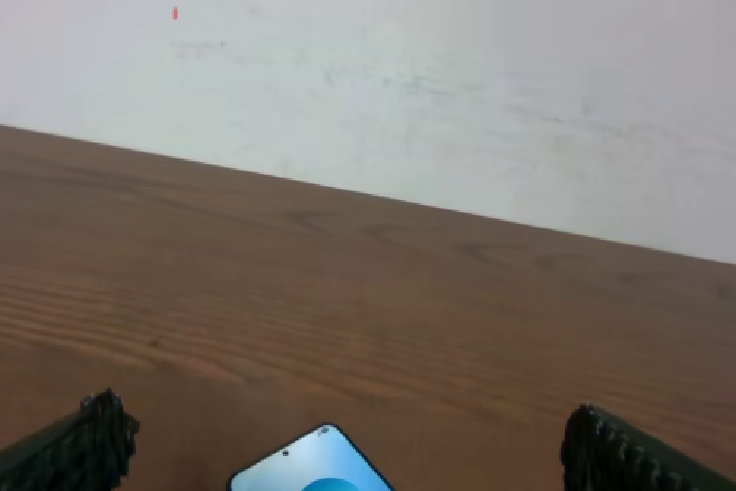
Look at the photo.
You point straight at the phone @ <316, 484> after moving 1.6 centimetres left and 14.6 centimetres down.
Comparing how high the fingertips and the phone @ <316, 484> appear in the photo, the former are higher.
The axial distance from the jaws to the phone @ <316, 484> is 10.5 centimetres.
